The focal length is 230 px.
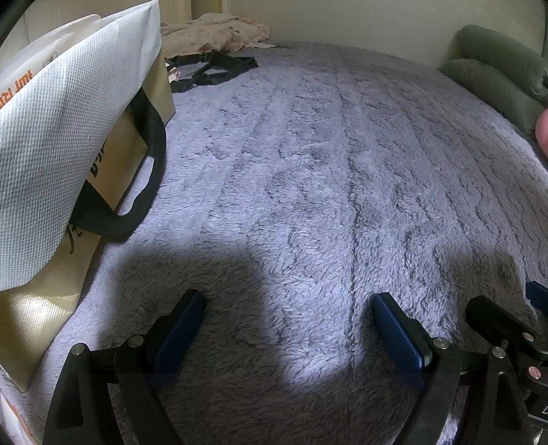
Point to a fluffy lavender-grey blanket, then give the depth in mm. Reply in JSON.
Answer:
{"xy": [321, 163], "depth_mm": 176}

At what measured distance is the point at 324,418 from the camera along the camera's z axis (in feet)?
0.231

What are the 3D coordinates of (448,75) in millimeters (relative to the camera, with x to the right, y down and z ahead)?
(793, -699, 666)

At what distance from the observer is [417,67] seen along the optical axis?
0.628m

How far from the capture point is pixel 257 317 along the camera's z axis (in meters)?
0.104

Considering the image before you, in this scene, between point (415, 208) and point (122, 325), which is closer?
point (122, 325)

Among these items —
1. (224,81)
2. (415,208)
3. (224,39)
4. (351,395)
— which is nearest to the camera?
(351,395)

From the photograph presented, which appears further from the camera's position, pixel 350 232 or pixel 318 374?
pixel 350 232

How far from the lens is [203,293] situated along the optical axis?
0.112 metres

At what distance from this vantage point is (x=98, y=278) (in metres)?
0.115

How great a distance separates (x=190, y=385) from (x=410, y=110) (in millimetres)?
380

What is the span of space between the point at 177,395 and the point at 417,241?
0.158m

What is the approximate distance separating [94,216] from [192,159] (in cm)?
10.0

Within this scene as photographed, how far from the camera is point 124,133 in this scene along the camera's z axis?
144 mm

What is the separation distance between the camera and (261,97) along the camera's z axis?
267mm

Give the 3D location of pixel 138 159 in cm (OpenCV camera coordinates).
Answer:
(-12.0, -5.6, 17.3)

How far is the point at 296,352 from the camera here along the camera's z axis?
0.092 metres

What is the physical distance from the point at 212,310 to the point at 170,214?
0.076m

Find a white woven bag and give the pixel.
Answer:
(60, 125)
